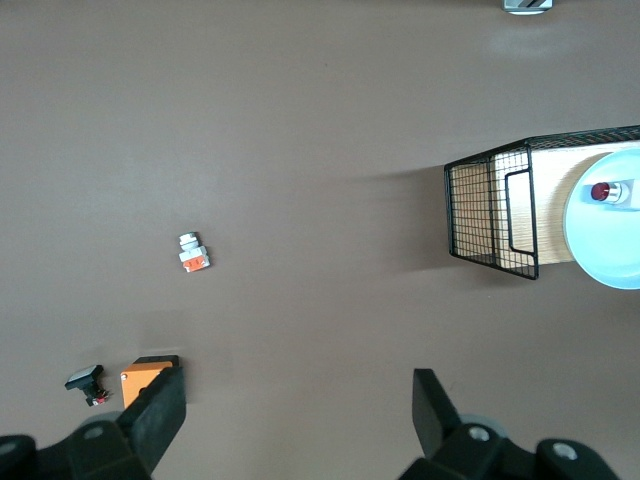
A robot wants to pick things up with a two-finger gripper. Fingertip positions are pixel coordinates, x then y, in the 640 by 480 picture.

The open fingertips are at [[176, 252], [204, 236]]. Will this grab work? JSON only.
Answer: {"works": true}

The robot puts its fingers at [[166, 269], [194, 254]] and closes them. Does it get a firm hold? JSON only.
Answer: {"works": false, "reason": "finger_hits_object"}

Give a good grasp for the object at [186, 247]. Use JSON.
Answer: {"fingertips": [[178, 257], [210, 244]]}

